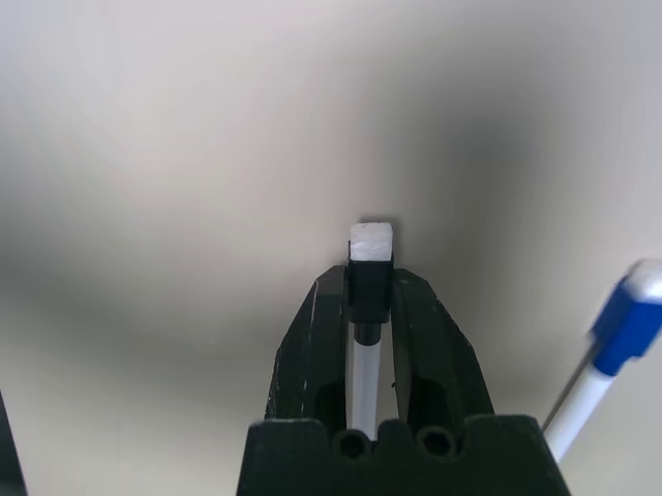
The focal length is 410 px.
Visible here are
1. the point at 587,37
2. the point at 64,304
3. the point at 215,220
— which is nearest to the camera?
the point at 587,37

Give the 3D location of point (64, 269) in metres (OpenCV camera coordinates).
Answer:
(-0.088, 0.008, 0.137)

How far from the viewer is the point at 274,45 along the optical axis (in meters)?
0.10

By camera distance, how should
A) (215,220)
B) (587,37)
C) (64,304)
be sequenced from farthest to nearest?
1. (64,304)
2. (215,220)
3. (587,37)

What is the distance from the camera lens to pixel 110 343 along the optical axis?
0.503ft

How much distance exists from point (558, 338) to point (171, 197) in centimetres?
13.4

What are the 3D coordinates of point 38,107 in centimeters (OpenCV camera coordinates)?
(-7.7, -3.7, 11.0)

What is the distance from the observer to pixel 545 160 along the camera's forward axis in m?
0.11

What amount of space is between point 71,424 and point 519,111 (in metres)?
0.21

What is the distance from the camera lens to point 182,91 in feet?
0.34

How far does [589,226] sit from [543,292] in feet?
0.08

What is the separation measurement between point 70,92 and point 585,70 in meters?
0.13

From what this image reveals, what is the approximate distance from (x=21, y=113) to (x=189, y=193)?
4.9 centimetres

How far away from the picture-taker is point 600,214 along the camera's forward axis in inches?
4.48

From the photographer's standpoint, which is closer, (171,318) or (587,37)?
(587,37)

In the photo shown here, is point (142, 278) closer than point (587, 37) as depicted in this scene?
No

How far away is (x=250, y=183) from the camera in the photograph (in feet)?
0.38

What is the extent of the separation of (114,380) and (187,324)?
4.9cm

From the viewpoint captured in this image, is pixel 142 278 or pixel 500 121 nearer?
pixel 500 121

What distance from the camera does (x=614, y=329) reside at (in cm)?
13.3

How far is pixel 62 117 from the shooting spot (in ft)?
0.36

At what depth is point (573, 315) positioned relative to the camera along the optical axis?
0.433ft

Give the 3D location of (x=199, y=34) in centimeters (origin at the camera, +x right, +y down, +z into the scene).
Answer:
(-3.0, -5.1, 9.8)
